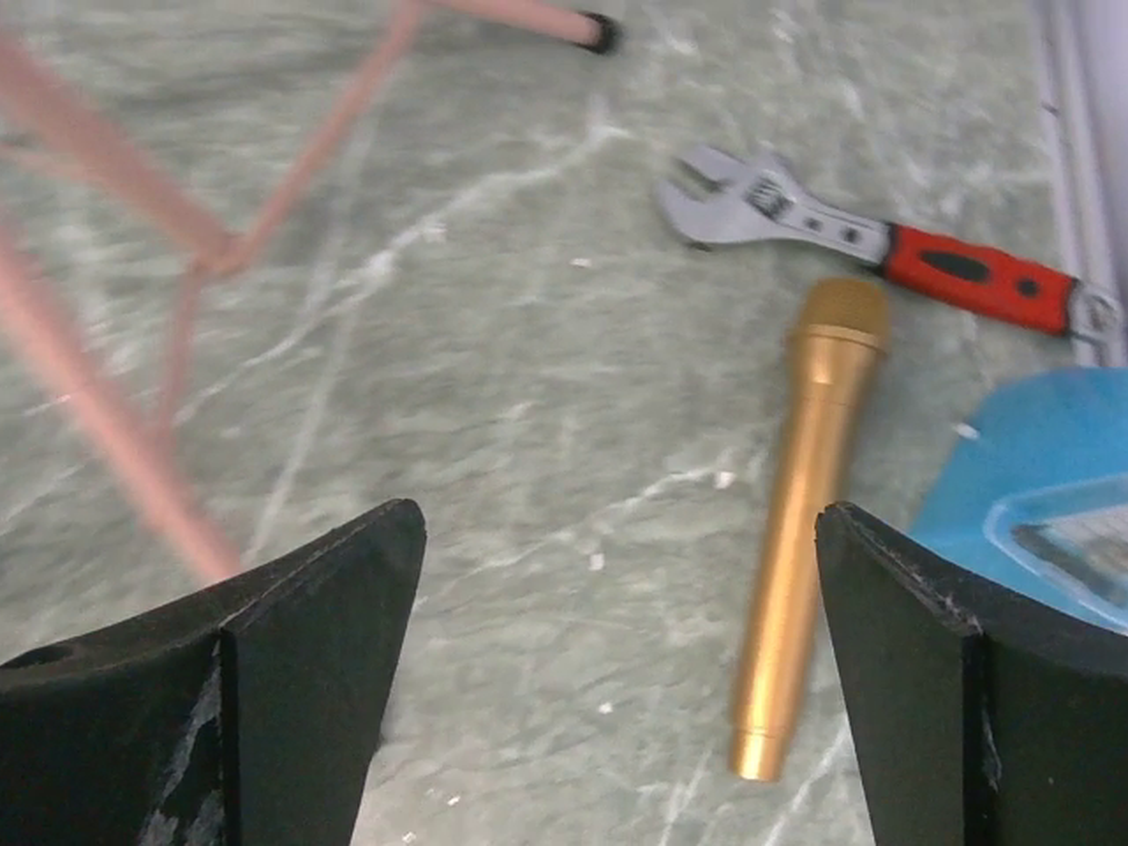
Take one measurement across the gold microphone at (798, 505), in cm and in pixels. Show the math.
True size: about 23.6 cm
Edge pixels: (735, 772), (852, 278)
Apparent size = sqrt((852 - 735)^2 + (772 - 278)^2) = 508 px
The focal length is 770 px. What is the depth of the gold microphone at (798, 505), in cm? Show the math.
Distance from the camera = focal length * true size / apparent size = 770 * 23.6 / 508 = 35.8 cm
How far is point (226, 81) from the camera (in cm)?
40.6
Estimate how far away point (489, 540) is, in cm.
36.9
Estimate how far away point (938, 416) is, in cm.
39.7
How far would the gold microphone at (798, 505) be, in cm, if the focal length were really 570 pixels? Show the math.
Distance from the camera = focal length * true size / apparent size = 570 * 23.6 / 508 = 26.5 cm
